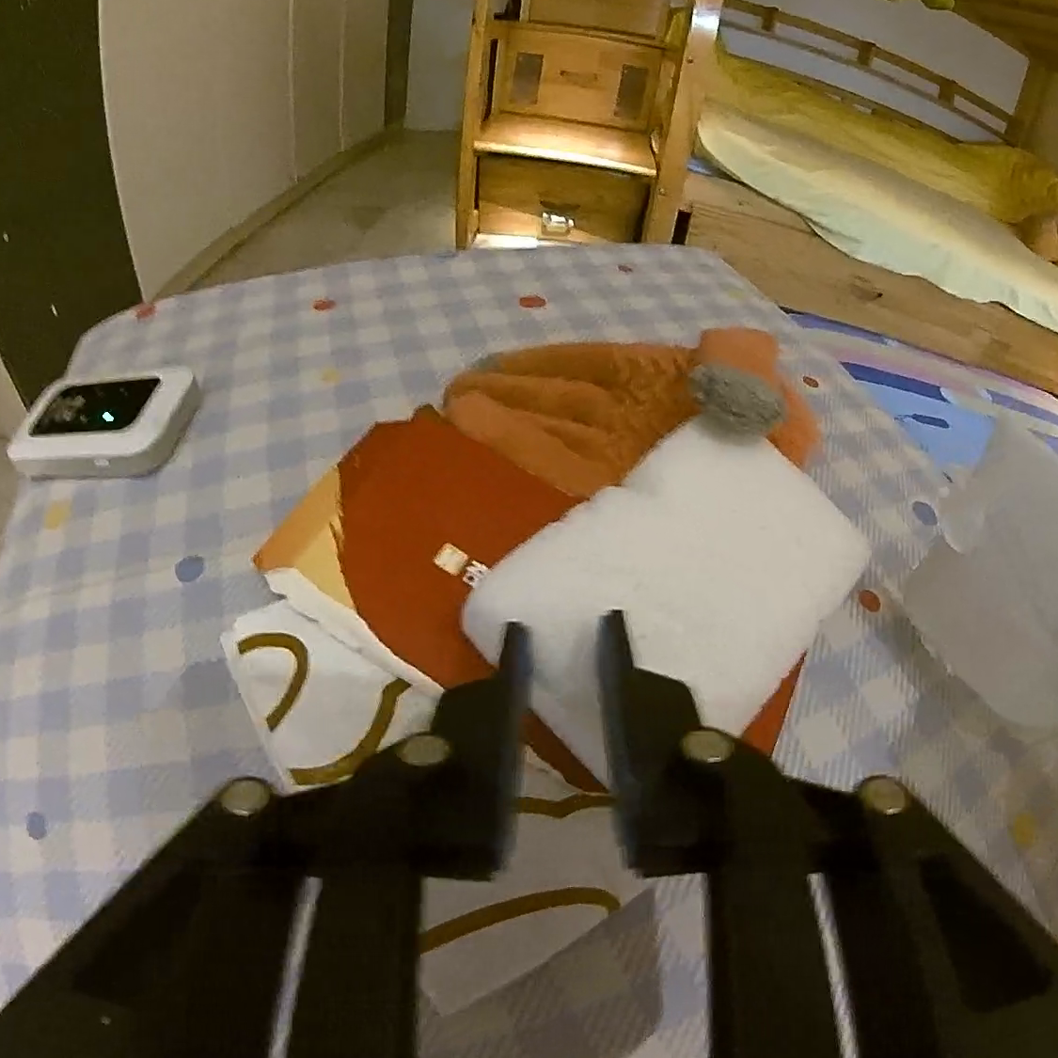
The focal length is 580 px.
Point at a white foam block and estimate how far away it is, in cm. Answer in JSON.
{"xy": [677, 553], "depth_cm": 13.8}
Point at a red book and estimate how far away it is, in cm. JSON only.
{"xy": [423, 544], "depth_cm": 16.3}
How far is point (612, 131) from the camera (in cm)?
126.5
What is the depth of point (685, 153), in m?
1.03
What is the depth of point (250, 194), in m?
1.21
